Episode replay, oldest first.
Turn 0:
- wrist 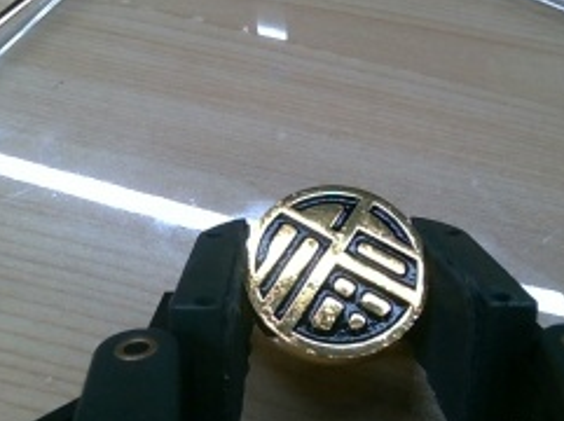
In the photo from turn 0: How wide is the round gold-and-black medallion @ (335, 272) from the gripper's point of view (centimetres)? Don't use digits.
Three centimetres
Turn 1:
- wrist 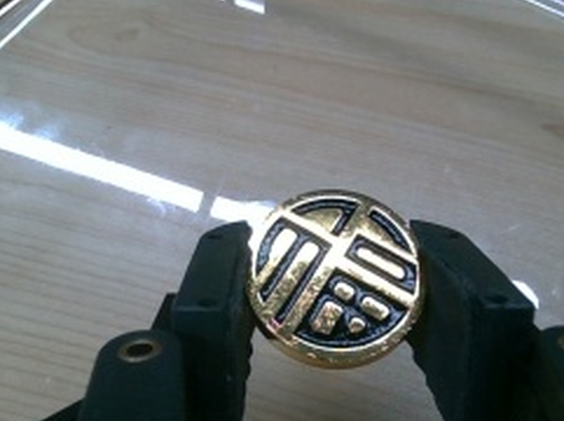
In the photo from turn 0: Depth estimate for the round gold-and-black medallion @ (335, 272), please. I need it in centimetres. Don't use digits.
Nine centimetres
